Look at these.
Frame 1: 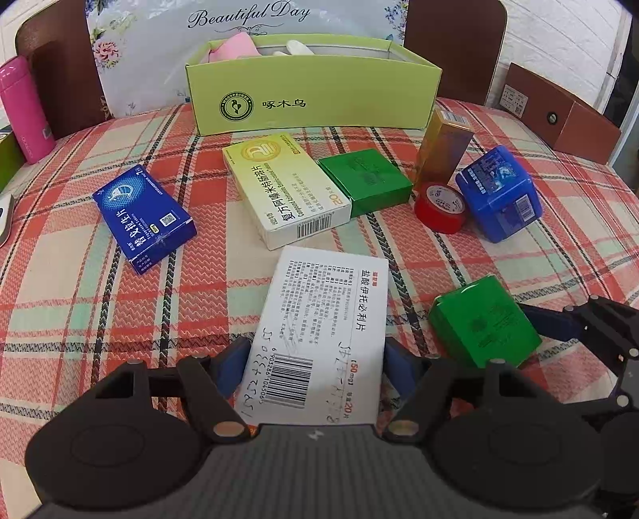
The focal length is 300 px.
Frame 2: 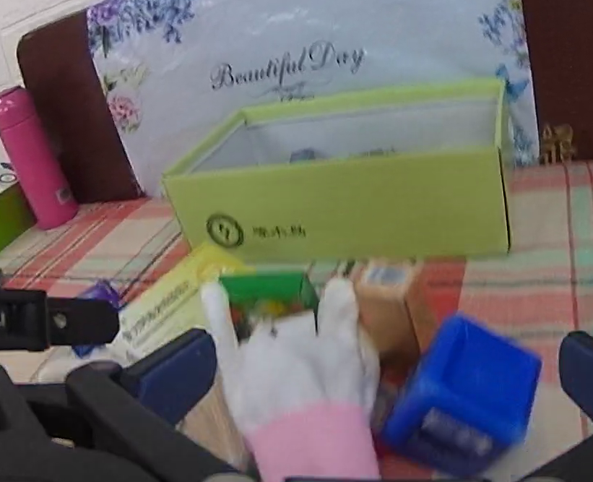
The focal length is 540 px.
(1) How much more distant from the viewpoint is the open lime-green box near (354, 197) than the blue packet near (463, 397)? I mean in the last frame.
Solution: I'd say 6.8 in.
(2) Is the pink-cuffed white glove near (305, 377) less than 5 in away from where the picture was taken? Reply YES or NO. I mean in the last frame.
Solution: NO
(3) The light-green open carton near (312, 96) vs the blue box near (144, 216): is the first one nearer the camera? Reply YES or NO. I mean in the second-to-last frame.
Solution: NO
